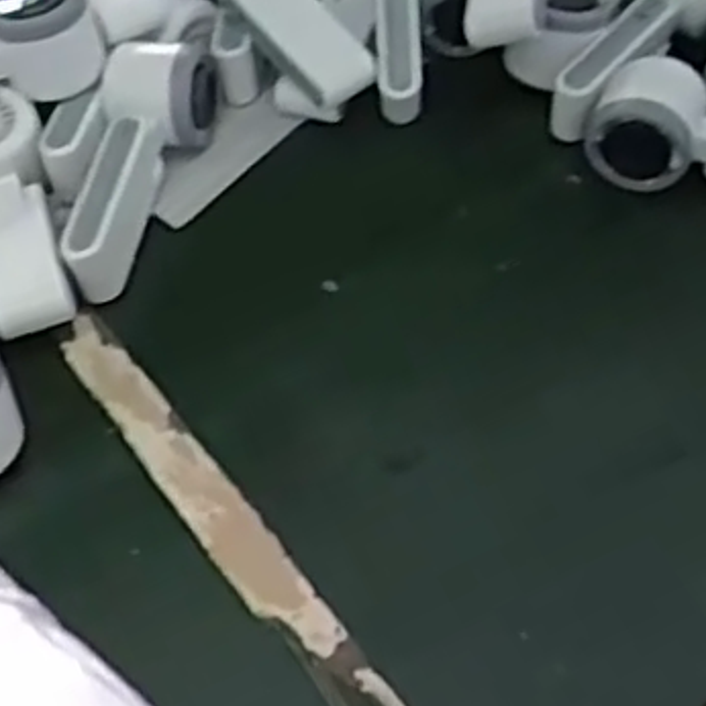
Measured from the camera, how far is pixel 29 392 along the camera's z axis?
0.607 meters

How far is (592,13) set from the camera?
69.5 cm

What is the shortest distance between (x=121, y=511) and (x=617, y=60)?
1.228 feet

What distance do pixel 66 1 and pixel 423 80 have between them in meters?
0.203

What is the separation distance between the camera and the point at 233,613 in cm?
54.0

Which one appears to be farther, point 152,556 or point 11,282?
point 11,282

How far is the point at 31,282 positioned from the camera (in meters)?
0.618

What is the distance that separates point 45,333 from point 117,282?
0.048 meters

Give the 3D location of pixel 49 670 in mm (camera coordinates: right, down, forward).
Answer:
(-117, 123, 474)

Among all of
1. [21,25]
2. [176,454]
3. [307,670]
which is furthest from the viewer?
[21,25]

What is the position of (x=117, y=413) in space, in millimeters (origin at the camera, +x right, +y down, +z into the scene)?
(-117, 30, 609)

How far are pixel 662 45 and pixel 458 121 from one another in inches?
4.93

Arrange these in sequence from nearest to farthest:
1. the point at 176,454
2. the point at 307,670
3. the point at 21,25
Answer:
the point at 307,670 < the point at 176,454 < the point at 21,25

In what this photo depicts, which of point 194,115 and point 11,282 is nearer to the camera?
point 11,282

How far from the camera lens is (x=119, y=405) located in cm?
61.1

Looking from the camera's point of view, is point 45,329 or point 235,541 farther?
point 45,329

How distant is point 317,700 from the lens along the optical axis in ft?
1.682

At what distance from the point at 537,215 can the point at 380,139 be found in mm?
109

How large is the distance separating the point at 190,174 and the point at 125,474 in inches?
8.19

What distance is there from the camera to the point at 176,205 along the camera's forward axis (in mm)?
694

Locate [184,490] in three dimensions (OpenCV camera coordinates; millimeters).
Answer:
(-79, 65, 577)

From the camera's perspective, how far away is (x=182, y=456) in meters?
0.589

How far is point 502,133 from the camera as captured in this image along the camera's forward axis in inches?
28.31
